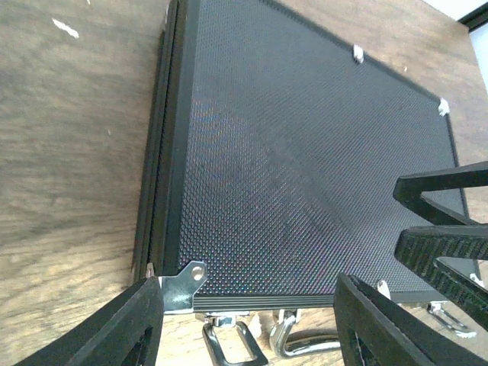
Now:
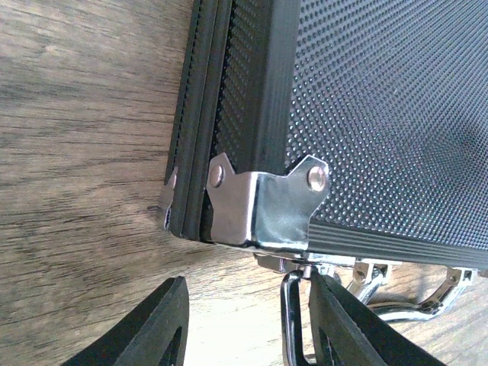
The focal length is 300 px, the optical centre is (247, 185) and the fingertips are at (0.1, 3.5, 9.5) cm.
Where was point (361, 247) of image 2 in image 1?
[235, 305]
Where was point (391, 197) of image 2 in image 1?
[256, 272]
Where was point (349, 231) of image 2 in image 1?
[225, 297]
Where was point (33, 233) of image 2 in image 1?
[50, 314]
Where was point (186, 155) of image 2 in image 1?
[137, 257]
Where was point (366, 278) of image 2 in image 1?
[279, 320]
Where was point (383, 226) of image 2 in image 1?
[251, 290]
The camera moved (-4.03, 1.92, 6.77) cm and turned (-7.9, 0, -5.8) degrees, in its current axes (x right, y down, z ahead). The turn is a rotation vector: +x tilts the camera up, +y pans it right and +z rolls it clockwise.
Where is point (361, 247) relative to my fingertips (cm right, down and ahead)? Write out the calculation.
Same point in image 1: (235, 305)
Lens distortion: small
Corrected for the turn = (235, 305) rotated by (7.9, 0, 5.8) degrees = (226, 258)
Shift in x = 226 − 361 = -135 px
Pixels from centre = 226 − 247 = -21 px
Depth = (focal length × move right − pixels from centre × move ahead) ÷ shift = (300 × (-4.03) − (-21) × 6.77) ÷ (-135) = (-1209 − (-142.17)) ÷ (-135) = -1066.83 ÷ (-135) = 7.9 cm
Right of the camera = (x − centre x) × depth ÷ focal length = (361 − 247) × 7.9 ÷ 300 = 3.0 cm
Down from the camera = (y − centre y) × depth ÷ focal length = (247 − 185) × 7.9 ÷ 300 = 1.6 cm
Offset = (right, down, depth) − fingertips = (3.0, 1.6, 7.9) − (0.1, 3.5, 9.5) = (2.9, -1.9, -1.6) cm
Between the fingers? no
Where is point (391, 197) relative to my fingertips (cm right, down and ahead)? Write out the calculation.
Same point in image 1: (256, 272)
Lens distortion: small
Corrected for the turn = (256, 272) rotated by (7.9, 0, 5.8) degrees = (249, 229)
Shift in x = 249 − 391 = -142 px
Pixels from centre = 249 − 247 = 2 px
Depth = (focal length × move right − pixels from centre × move ahead) ÷ shift = (300 × (-4.03) − 2 × 6.77) ÷ (-142) = (-1209 − 13.54) ÷ (-142) = -1222.54 ÷ (-142) = 8.6 cm
Right of the camera = (x − centre x) × depth ÷ focal length = (391 − 247) × 8.6 ÷ 300 = 4.1 cm
Down from the camera = (y − centre y) × depth ÷ focal length = (197 − 185) × 8.6 ÷ 300 = 0.3 cm
Offset = (right, down, depth) − fingertips = (4.1, 0.3, 8.6) − (0.1, 3.5, 9.5) = (4.0, -3.2, -0.9) cm
Between the fingers? no
